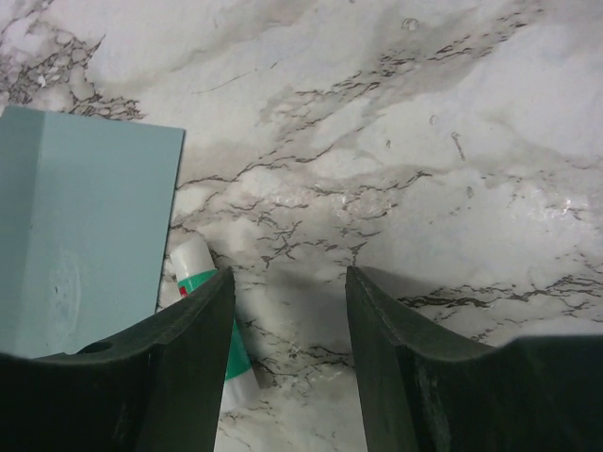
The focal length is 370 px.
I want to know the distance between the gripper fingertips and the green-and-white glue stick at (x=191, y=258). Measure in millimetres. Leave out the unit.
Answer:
49
